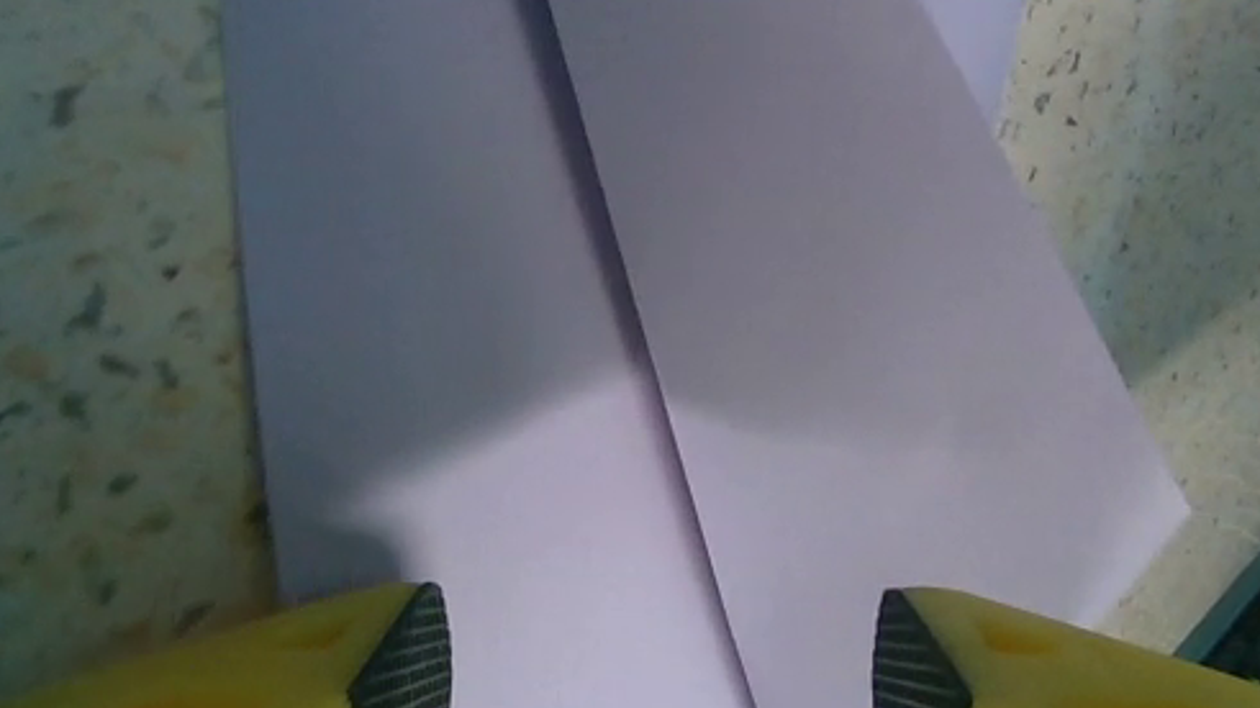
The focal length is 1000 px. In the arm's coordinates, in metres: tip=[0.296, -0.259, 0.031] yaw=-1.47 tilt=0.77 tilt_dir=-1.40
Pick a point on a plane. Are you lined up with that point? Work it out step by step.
Plane: pixel (596, 296)
Where the gripper would land if lowered straight down: (533, 535)
Error right in the image ≈ 0.009 m
Error up in the image ≈ 0.025 m
Image right, in the arm's axes = (cos(yaw), sin(yaw)) = (cos(-1.47), sin(-1.47)) = (0.101, -0.995)
Image up, in the arm's axes = (-sin(yaw), cos(yaw)) = (0.995, 0.101)
Move = error right × image right + error up × image up = 0.009 × (0.101, -0.995) + 0.025 × (0.995, 0.101) = (0.026, -0.006) m
Target = tip + move = (0.296, -0.259) + (0.026, -0.006) = (0.322, -0.265) m
Length of the move = √(0.026² + (-0.006)²) = 0.027 m
Lined up (within 0.02 m)? 0.027 ≥ 0.02, so no
